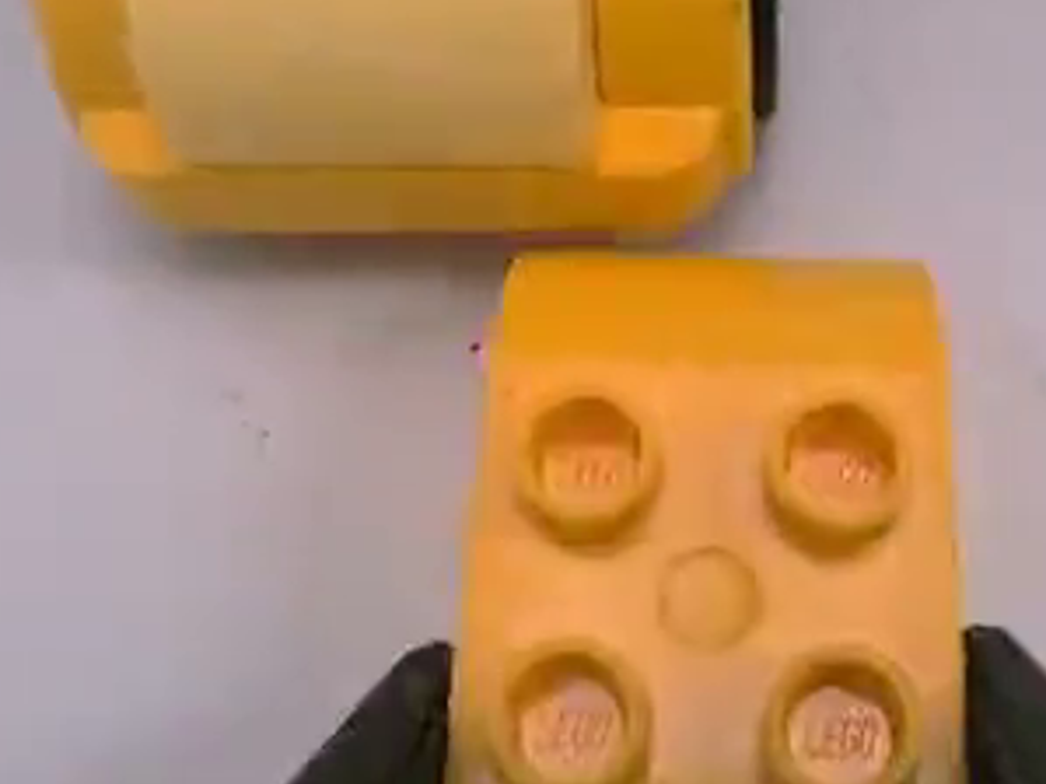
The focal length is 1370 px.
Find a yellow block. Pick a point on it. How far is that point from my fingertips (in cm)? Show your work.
Where the fingertips would meet: at (708, 712), depth: about 9.5 cm
Yellow block: at (708, 771), depth: about 8.1 cm
Ahead = object depth - fingertip depth = 8.1 - 9.5 = -1.4 cm
Right of the fingertips: about 0.0 cm
Down from the fingertips: about -0.2 cm
Straight-line distance = sqrt(ahead^2 + right^2 + down^2) = sqrt((-1.4)^2 + 0.0^2 + (-0.2)^2) = 1.4 cm
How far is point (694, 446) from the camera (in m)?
0.089
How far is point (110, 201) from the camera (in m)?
0.129
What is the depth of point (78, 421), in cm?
11.9
